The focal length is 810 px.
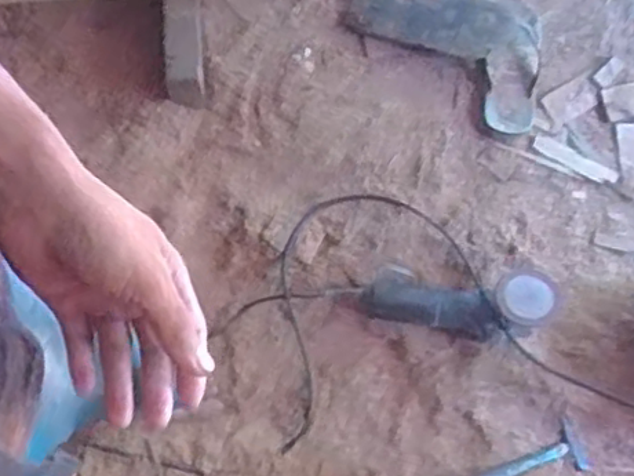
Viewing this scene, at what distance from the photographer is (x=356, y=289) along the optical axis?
1237 millimetres

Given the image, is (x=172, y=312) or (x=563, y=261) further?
(x=563, y=261)

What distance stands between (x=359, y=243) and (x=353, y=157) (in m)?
0.135

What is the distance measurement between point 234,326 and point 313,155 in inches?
11.66

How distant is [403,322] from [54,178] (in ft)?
2.837

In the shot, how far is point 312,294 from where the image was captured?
1.251m

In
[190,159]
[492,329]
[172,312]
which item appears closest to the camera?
[172,312]

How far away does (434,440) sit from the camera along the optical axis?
120.9cm

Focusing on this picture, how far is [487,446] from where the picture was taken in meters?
1.195

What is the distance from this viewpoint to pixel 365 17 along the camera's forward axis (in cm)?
128.1

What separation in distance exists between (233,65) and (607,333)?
27.71 inches

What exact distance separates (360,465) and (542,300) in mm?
363

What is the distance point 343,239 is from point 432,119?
22.9 cm

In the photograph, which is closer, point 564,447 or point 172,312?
point 172,312

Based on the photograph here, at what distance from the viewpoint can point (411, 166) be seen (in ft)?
4.139

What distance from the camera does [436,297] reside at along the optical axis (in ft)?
3.943

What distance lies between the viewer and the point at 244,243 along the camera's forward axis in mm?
1272

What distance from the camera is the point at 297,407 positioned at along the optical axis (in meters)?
1.225

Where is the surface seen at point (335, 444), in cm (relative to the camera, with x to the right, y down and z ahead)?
(2.8, 31.5, 123.7)

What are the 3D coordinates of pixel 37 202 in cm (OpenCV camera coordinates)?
(-14.2, -1.8, 40.8)

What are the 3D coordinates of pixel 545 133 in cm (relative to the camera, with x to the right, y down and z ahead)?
(34.0, -15.6, 123.5)

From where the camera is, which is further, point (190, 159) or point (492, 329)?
point (190, 159)

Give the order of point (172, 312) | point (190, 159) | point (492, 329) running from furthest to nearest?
point (190, 159), point (492, 329), point (172, 312)
